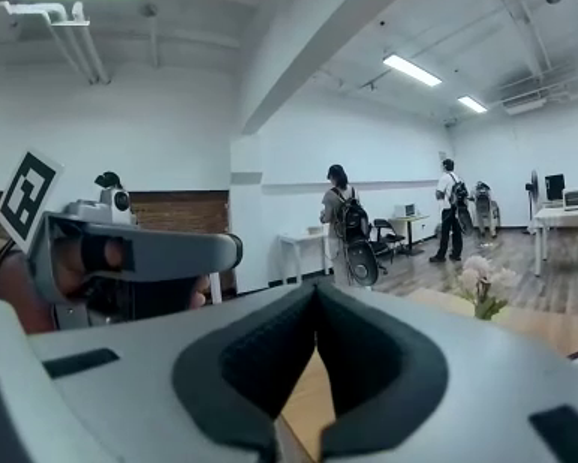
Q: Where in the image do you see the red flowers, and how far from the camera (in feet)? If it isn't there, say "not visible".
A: not visible
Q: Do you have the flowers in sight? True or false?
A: True
